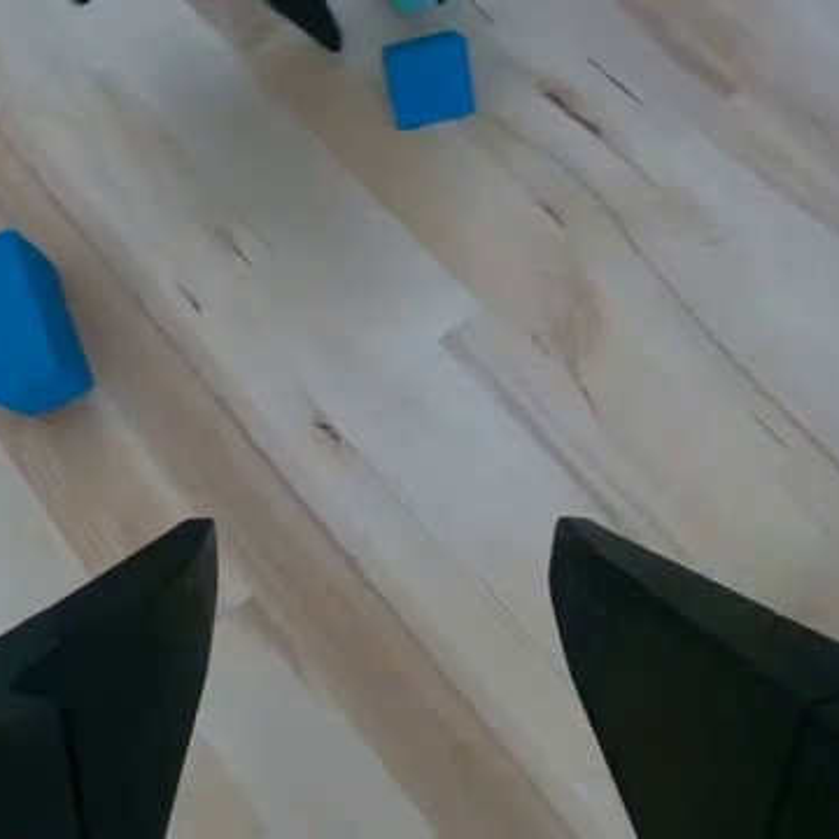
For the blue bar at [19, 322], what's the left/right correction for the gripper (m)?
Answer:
0.118 metres left
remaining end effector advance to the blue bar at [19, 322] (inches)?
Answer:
6.8 inches
